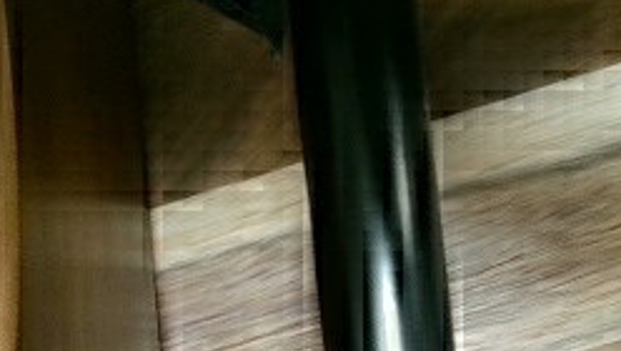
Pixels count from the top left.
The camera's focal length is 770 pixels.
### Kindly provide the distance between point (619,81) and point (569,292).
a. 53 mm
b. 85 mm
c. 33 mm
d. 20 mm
a

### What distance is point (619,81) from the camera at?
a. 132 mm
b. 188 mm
b

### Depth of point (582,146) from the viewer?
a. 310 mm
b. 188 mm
b

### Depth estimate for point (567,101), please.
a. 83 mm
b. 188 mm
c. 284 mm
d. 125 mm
b

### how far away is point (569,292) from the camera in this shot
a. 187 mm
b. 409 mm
a

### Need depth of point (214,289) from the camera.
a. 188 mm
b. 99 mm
a

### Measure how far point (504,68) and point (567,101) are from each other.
17 mm

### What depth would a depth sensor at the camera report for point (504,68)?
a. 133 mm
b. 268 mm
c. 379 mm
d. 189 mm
d

